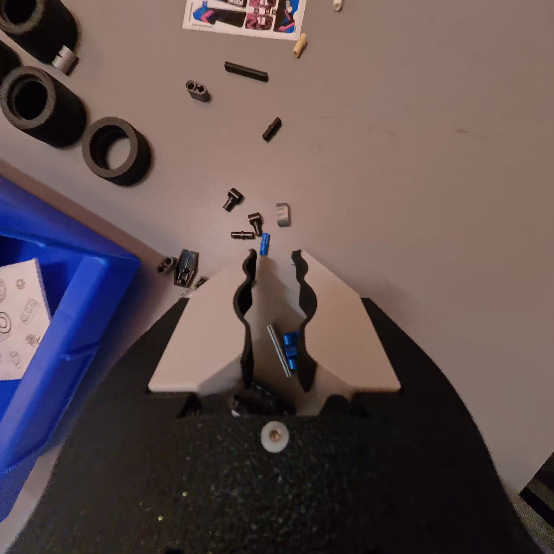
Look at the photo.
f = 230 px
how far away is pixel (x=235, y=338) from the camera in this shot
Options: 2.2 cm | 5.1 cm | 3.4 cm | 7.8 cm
7.8 cm

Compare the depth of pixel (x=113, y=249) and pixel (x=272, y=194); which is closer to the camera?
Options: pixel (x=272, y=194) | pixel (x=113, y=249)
pixel (x=113, y=249)

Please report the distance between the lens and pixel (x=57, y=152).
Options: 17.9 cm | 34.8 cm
17.9 cm

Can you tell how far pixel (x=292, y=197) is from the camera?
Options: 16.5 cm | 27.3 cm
16.5 cm

